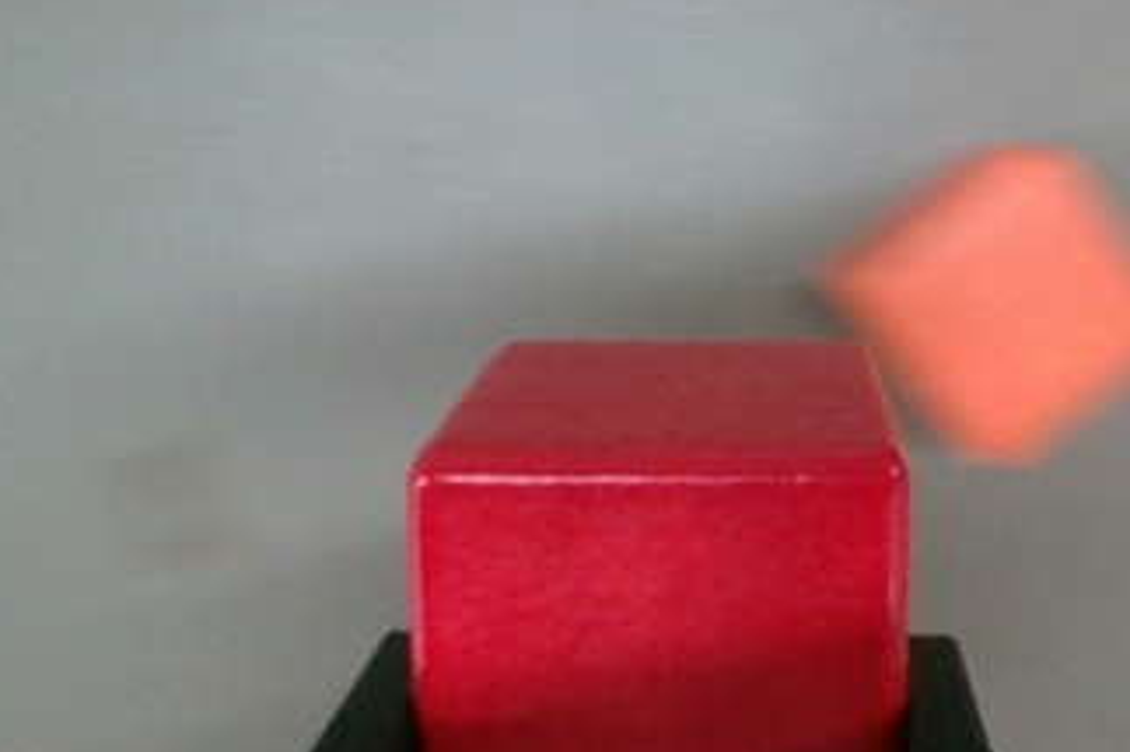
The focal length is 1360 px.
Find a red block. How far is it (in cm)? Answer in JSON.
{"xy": [659, 526], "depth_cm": 13.7}
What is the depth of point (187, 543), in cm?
31.7
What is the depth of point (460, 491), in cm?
13.7
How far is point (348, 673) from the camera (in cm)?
32.1
